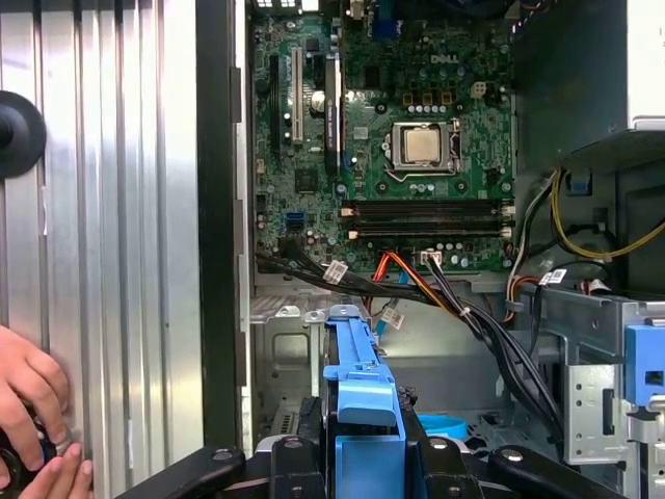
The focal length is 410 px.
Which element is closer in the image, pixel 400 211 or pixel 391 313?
pixel 391 313

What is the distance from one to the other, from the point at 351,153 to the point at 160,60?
0.210 metres

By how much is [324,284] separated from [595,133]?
221 mm

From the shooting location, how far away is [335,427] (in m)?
0.126

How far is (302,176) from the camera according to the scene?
1.259 ft

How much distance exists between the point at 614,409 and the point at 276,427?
0.257 m

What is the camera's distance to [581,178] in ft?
1.307

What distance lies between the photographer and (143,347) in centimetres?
40.3

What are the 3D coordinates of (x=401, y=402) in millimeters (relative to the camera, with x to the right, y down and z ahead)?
(25, 53, 146)

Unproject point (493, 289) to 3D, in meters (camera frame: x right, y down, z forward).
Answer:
(0.155, 0.034, 0.395)

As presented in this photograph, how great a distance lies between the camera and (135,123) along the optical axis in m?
0.400

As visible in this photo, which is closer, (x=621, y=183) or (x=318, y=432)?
(x=318, y=432)

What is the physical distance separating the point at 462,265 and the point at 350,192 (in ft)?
0.409

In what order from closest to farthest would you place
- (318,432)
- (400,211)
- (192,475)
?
(192,475) → (318,432) → (400,211)

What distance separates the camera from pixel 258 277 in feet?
1.274

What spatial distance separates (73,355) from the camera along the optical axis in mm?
402

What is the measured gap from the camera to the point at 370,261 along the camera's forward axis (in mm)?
385

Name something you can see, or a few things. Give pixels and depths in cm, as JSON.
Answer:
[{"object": "blue plastic bracket", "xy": [361, 387], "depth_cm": 12.9}]
